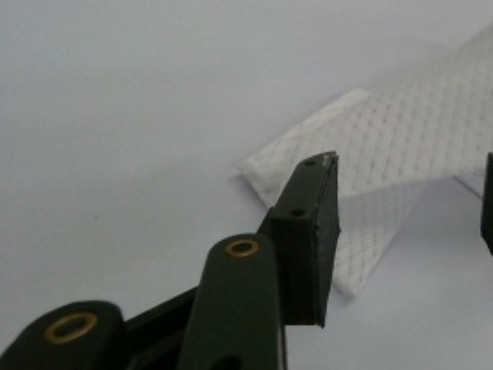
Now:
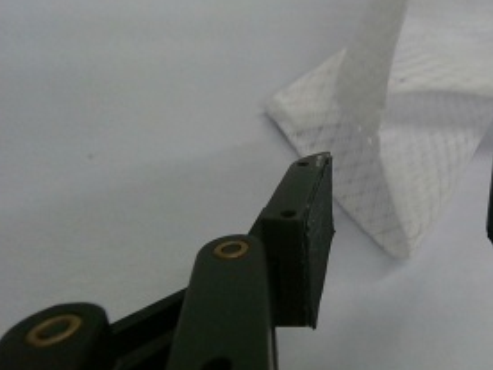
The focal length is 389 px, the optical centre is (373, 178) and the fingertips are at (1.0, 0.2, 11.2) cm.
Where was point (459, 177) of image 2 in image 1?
[408, 223]
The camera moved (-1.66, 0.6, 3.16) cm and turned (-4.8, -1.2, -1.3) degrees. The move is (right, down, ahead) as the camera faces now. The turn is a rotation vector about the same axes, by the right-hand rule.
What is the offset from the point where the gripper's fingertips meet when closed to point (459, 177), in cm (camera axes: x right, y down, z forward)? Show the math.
Match in image 1: (408, 223)
Lens distortion: small
With the camera's turn undone = (408, 223) rotated by (4.8, 1.2, 1.3) degrees = (415, 191)
Shift in x = 415 - 459 = -44 px
Pixels from centre = 415 - 373 = 42 px
Depth = (focal length · move right - pixels from centre · move ahead) / shift = (389 · (-1.66) - 42 · 3.16) / (-44) = (-645.74 - 132.72) / (-44) = -778.46 / (-44) = 17.7 cm
Right of the camera = (x - centre x) · depth / focal length = (459 - 373) · 17.7 / 389 = 3.9 cm
Down from the camera = (y - centre y) · depth / focal length = (177 - 178) · 17.7 / 389 = 0.0 cm
Offset = (right, down, depth) - fingertips = (3.9, 0.0, 17.7) - (1.0, 0.2, 11.2) = (2.9, -0.2, 6.5) cm
Between the fingers? no
